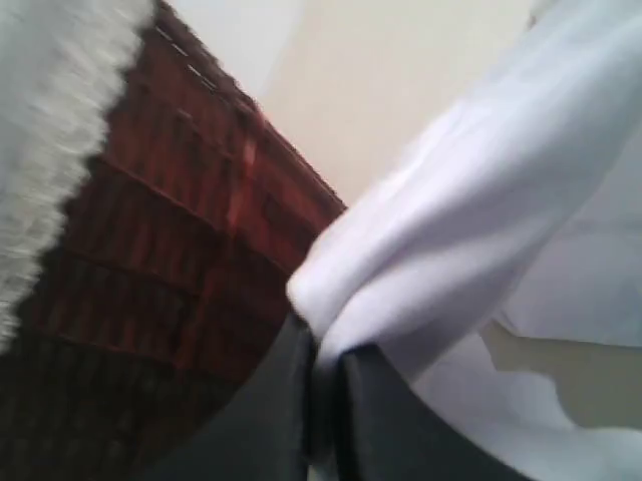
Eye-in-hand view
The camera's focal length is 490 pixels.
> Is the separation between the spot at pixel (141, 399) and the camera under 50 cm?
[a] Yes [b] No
[a]
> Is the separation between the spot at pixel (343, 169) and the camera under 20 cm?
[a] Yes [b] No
[b]
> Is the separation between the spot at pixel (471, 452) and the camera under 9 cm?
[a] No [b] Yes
[b]
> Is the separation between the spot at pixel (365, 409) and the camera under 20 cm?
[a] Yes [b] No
[a]
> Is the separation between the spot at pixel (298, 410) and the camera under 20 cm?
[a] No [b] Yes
[b]
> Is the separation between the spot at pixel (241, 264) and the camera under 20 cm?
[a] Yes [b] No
[b]
